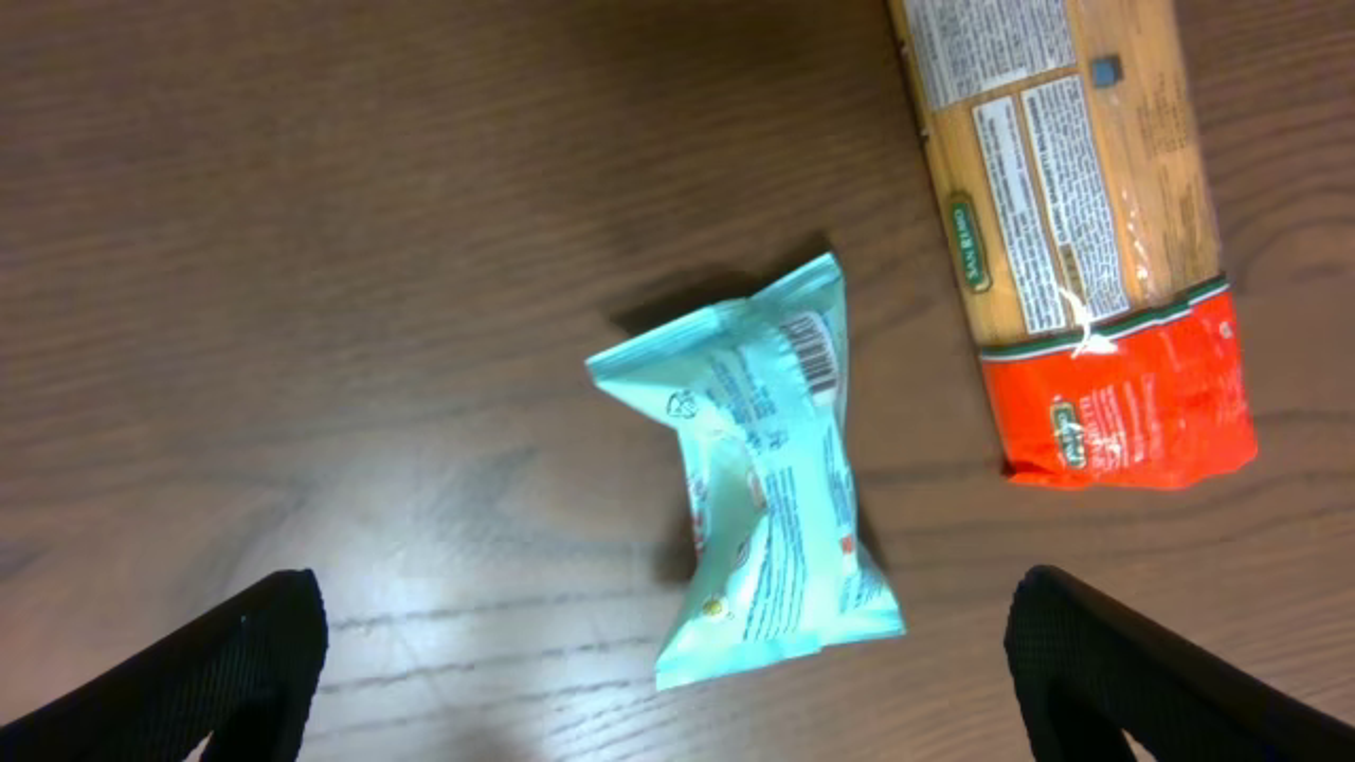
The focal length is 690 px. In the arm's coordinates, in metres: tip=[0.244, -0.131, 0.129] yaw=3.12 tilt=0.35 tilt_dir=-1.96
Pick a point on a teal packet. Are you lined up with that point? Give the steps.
Teal packet: pixel (731, 373)
Where the gripper would land: (618, 437)
Gap right in the picture ≈ 0.029 m
Gap up in the picture ≈ 0.026 m
Picture right, in the arm's axes = (cos(yaw), sin(yaw)) = (cos(3.12), sin(3.12)) = (-1.000, 0.022)
Picture up, in the arm's axes = (-sin(yaw), cos(yaw)) = (-0.022, -1.000)
Move = gap right * picture right + gap up * picture up = 0.029 * (-1.000, 0.022) + 0.026 * (-0.022, -1.000) = (-0.030, -0.025) m
Goal = tip + move = (0.244, -0.131) + (-0.030, -0.025) = (0.214, -0.156) m
Length of the move = sqrt((-0.030)^2 + (-0.025)^2) = 0.039 m
Lined up (within 0.02 m)? 0.039 >= 0.02, so no
